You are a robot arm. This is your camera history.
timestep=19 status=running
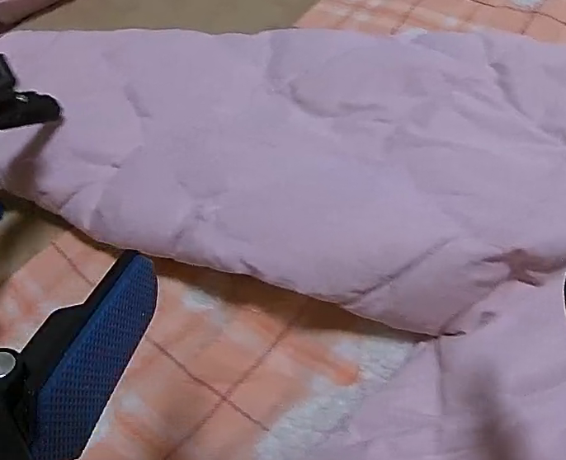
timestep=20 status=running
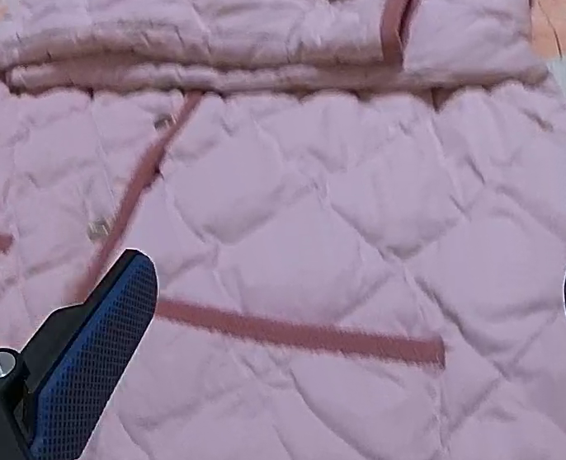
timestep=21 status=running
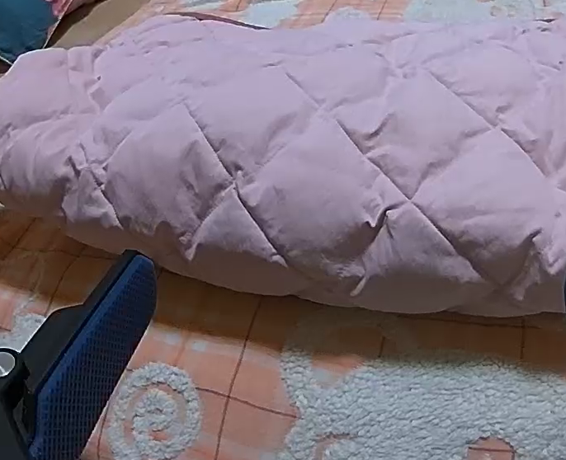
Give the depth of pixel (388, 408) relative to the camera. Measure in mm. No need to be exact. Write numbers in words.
two hundred sixty-two millimetres
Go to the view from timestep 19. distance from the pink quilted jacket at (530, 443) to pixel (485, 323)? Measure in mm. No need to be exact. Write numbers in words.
fifty millimetres
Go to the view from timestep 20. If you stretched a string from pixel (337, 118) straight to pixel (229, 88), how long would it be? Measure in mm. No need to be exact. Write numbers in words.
eighty-five millimetres
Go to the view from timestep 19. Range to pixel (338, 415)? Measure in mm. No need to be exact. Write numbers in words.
one hundred ninety-six millimetres
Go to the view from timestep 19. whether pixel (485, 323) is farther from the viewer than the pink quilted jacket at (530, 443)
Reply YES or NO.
YES
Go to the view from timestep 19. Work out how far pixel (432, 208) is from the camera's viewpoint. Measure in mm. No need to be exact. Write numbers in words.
one hundred ninety-one millimetres
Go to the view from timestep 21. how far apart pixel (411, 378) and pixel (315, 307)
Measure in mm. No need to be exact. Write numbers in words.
seventy-five millimetres
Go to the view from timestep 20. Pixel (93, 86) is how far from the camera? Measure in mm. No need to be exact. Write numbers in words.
three hundred eighty-five millimetres
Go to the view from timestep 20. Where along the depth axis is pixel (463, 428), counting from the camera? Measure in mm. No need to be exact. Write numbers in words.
one hundred seventy-nine millimetres
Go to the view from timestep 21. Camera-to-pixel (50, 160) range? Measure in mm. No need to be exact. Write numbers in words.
three hundred six millimetres
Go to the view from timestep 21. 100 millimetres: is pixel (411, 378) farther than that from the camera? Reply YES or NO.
YES
